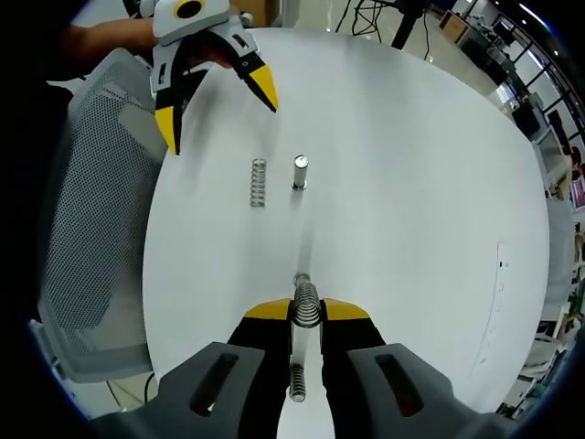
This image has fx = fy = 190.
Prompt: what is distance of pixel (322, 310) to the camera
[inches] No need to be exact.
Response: The camera is 4 in from pixel (322, 310).

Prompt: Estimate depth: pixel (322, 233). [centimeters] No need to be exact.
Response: Close to 20 cm.

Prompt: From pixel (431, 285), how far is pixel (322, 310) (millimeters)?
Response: roughly 187 mm

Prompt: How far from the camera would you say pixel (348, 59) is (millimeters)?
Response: Pixel (348, 59) sits about 267 mm away.

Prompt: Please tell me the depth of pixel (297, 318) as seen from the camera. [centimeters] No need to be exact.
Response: Maybe 10 cm.

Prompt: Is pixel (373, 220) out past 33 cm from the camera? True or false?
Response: false

